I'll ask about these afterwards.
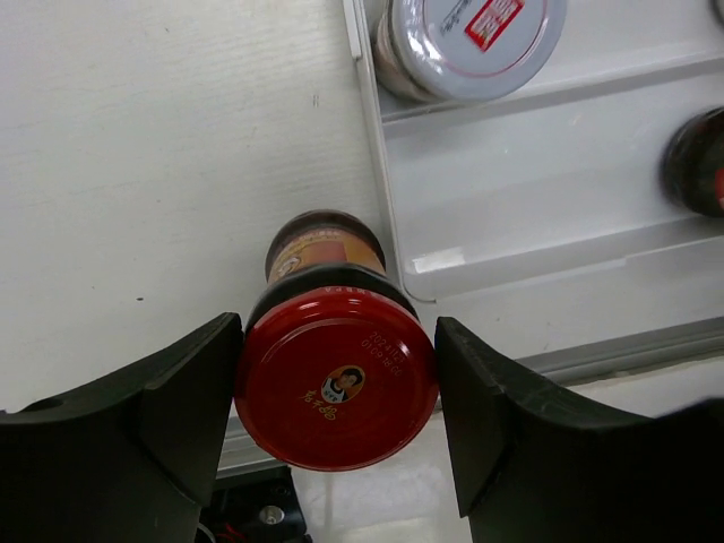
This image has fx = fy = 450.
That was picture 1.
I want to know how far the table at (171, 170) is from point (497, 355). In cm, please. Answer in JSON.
{"value_cm": 22.7}
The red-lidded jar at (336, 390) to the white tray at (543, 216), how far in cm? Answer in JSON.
{"value_cm": 21.5}
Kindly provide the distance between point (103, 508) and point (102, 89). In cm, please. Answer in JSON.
{"value_cm": 24.5}
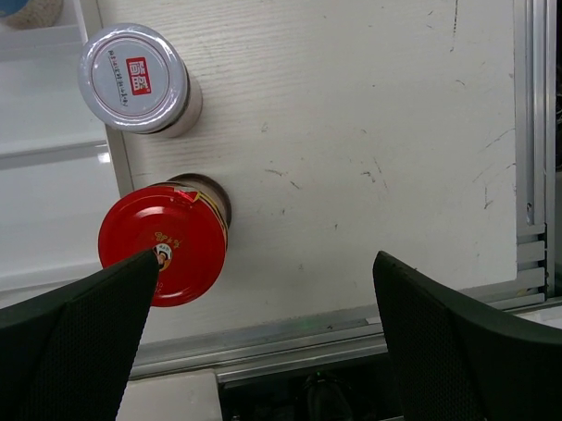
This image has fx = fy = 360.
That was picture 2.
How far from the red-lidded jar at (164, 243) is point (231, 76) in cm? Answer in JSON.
{"value_cm": 17.8}
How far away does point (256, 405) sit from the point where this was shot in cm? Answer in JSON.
{"value_cm": 35.3}
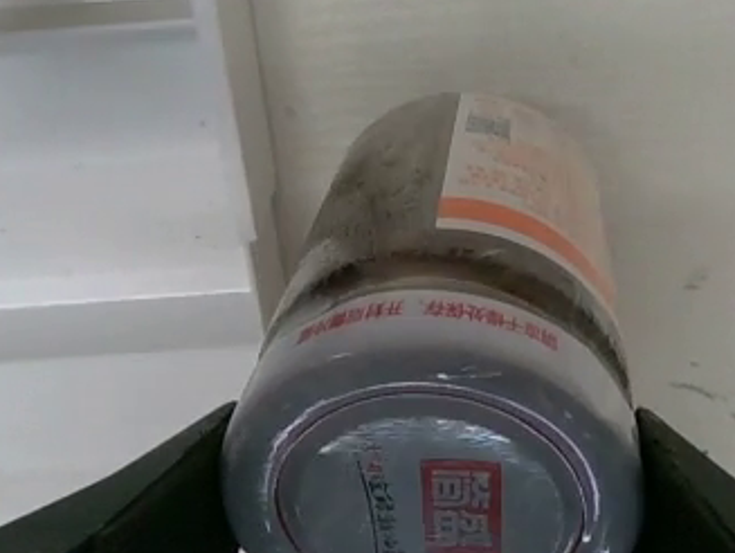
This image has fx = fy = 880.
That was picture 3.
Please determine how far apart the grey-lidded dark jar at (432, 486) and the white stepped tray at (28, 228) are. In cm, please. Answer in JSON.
{"value_cm": 16.9}
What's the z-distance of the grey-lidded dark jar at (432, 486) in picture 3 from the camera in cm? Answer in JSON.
{"value_cm": 12.1}
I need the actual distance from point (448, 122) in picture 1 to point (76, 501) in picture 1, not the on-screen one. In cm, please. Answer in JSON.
{"value_cm": 25.2}
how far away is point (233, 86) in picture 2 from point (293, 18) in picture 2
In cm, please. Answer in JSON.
{"value_cm": 7.4}
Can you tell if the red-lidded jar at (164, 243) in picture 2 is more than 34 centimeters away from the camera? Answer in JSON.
{"value": false}
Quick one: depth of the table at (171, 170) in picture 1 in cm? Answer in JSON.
{"value_cm": 26.2}
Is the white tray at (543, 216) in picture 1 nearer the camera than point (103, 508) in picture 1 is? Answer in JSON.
{"value": false}
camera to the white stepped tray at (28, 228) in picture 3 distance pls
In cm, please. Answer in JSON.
{"value_cm": 25.1}
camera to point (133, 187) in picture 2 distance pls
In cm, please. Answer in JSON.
{"value_cm": 31.1}
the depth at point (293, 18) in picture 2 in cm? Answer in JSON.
{"value_cm": 30.4}
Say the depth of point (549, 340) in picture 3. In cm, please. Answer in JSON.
{"value_cm": 11.9}
